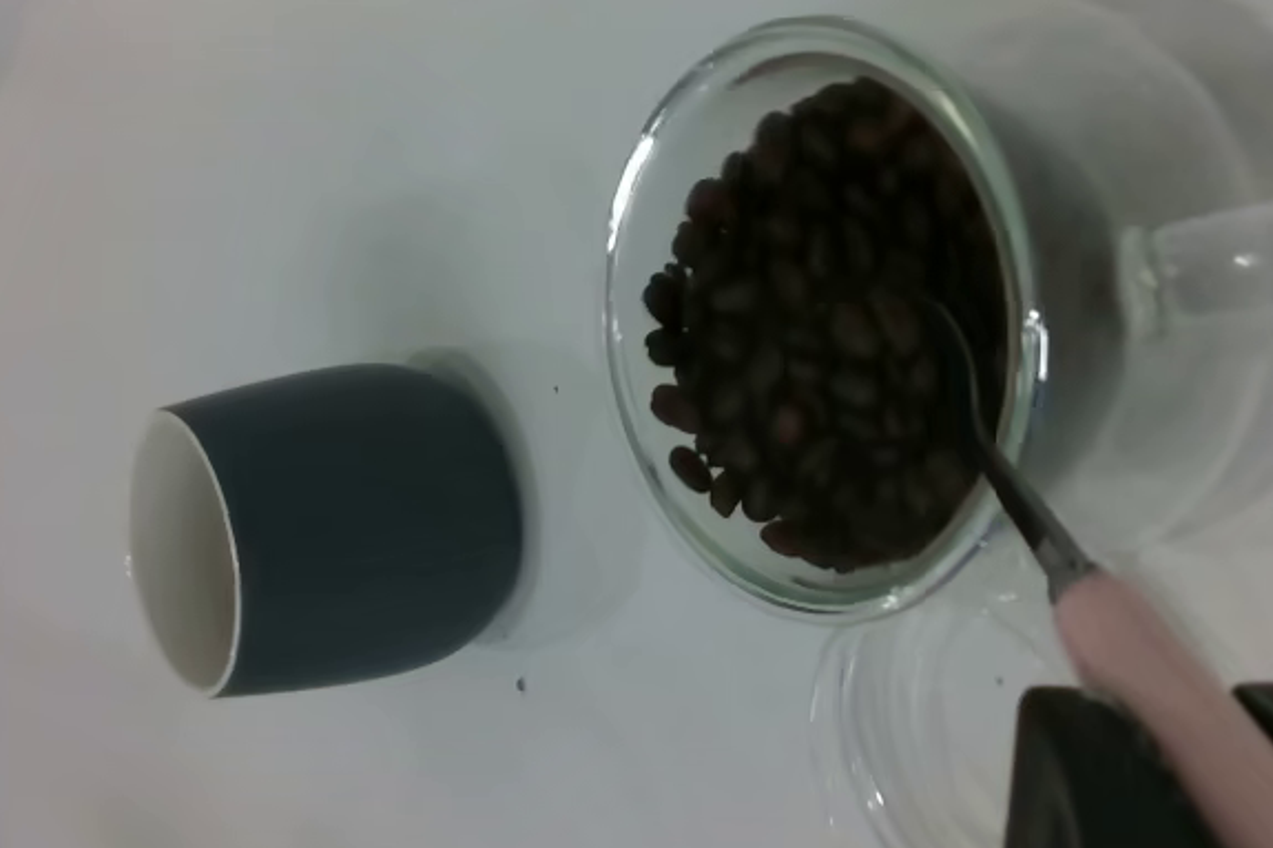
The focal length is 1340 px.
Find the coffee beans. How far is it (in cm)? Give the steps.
Position in the image: (820, 322)
Edge pixels: (795, 556), (833, 86)
Apparent span = sqrt((833 - 795)**2 + (556 - 86)**2) = 472 px
Actual span ~ 7.4 cm
Depth = focal length * actual span / apparent span = 1340 * 7.4 / 472 = 21.0 cm
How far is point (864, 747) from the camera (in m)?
0.307
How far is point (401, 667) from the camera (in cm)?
39.5
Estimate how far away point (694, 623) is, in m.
0.346
